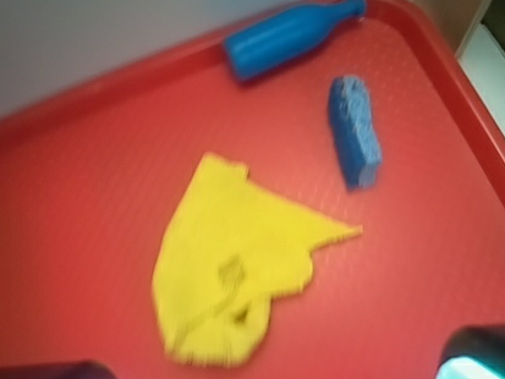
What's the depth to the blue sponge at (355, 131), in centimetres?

I'd say 25.7 centimetres.

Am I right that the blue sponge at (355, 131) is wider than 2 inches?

No

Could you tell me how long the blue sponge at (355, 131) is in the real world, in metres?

It comes to about 0.077 metres.

